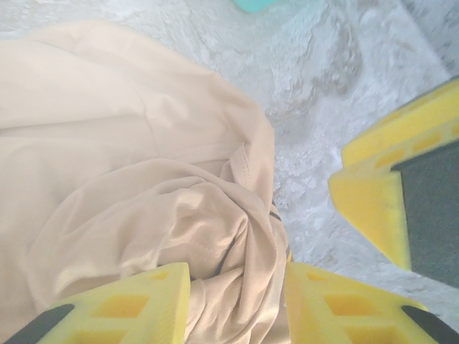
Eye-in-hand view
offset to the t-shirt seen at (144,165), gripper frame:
Left: 55 millimeters; up: 3 millimeters; forward: 84 millimeters
